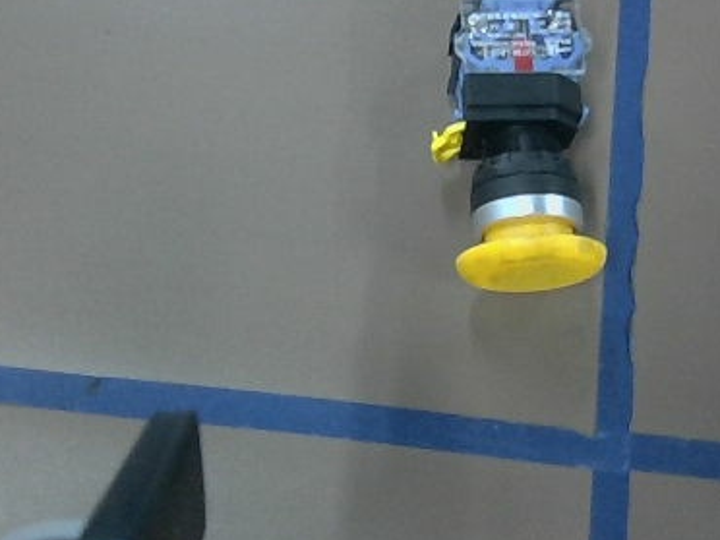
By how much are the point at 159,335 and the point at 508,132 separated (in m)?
0.11

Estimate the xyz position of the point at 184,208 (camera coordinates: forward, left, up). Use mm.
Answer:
(260, 50, 18)

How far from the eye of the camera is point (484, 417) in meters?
0.24

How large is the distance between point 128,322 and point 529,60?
130 millimetres

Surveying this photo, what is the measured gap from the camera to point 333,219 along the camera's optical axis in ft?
0.85

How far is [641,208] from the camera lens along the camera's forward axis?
0.26 m

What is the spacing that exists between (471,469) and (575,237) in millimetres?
69

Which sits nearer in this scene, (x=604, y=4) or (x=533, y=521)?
(x=533, y=521)

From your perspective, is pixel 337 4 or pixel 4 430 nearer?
pixel 4 430

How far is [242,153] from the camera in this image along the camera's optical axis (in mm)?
263

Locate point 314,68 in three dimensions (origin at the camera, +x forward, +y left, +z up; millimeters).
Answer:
(269, 14, 60)

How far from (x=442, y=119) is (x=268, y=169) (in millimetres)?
53

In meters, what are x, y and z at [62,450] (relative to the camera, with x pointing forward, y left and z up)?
(0.246, 0.078, -0.047)

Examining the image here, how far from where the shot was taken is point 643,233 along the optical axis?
256 millimetres

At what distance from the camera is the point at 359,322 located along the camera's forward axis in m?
0.25

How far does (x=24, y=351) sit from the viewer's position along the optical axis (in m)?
0.25

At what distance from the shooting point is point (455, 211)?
0.847 ft

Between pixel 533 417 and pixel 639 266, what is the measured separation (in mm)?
53

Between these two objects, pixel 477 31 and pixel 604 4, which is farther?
pixel 604 4

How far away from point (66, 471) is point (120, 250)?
0.198 feet

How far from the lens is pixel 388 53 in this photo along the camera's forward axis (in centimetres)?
27.0
